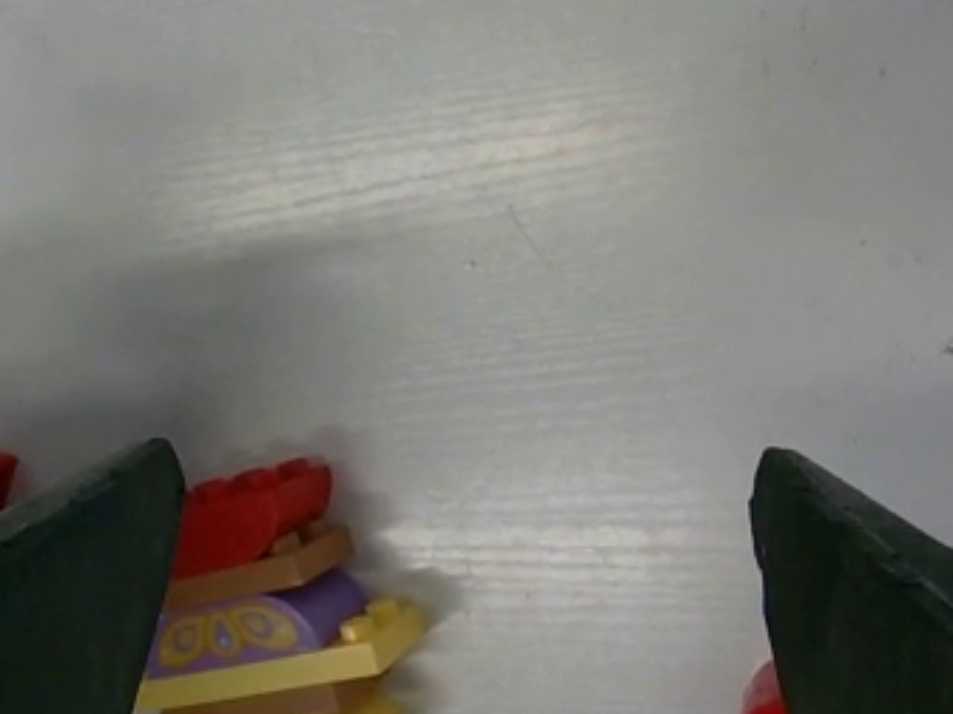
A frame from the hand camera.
The lateral correction needed for the red curved lego @ x=234, y=519 is to the left.
Looking down the gripper's axis, the fingertips are behind the red curved lego @ x=234, y=519 by 0.081 metres.
